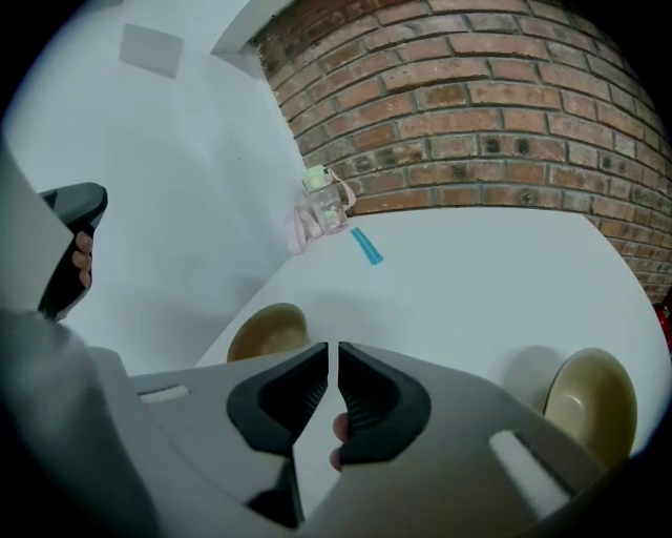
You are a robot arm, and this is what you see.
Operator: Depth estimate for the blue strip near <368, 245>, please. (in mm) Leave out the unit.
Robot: 331
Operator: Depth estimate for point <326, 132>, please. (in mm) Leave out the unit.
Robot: 364
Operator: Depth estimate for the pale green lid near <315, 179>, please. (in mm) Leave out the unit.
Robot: 354
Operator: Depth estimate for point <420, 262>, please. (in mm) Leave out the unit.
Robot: 244
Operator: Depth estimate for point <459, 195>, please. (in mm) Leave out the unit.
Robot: 316
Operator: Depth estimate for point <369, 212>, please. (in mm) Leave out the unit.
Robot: 476
